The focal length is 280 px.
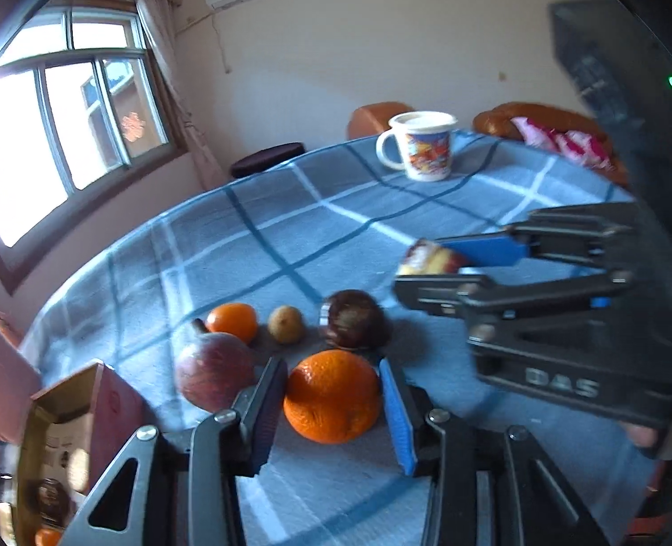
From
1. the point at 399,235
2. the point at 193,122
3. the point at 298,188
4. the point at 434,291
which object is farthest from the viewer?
the point at 193,122

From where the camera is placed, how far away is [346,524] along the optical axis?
86 mm

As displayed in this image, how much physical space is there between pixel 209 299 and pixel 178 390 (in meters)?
0.099

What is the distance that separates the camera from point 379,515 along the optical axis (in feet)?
0.285

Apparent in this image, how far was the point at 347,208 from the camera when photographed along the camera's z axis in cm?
34.4

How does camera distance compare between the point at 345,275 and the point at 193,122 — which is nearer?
the point at 345,275

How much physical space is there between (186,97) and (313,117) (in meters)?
1.139

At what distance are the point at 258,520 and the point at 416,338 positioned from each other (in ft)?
0.477

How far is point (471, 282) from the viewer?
0.322 feet

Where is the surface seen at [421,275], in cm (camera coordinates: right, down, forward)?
(4.0, 0.1, 12.3)

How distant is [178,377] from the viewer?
0.126m

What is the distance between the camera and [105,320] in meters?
0.249

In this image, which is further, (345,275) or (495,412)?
(345,275)

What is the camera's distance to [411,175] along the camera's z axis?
400 millimetres

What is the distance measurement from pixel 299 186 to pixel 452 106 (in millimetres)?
2470

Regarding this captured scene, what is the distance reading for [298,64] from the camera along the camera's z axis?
180.0cm

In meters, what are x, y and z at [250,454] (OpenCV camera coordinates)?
(-0.024, 0.051, 0.062)

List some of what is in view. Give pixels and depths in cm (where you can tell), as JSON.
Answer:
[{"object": "dark fruit", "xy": [353, 320], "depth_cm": 16.0}, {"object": "big orange", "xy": [332, 397], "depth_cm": 9.9}, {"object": "pink patterned cloth", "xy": [563, 140]}, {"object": "dark stool", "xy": [266, 158], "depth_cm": 182.4}]
